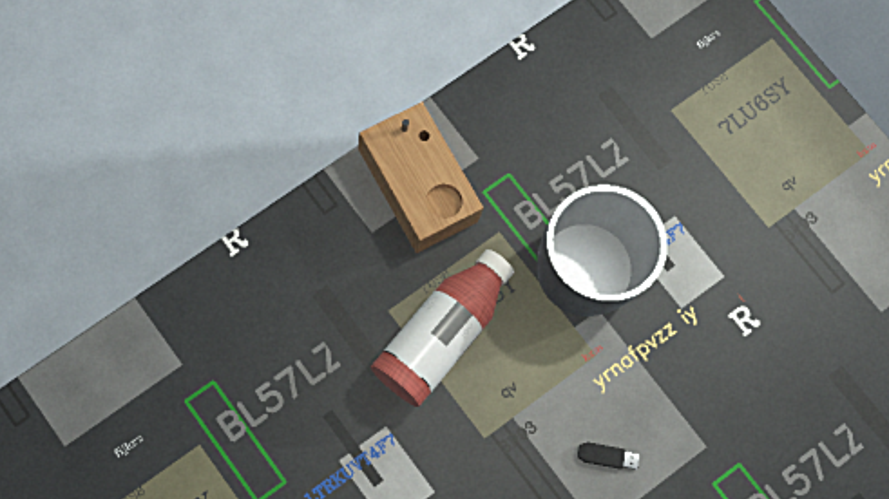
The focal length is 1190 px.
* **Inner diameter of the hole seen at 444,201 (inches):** 1.2
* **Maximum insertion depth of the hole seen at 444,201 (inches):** 0.3
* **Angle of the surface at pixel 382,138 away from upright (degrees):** 90
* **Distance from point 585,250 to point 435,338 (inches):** 6.5
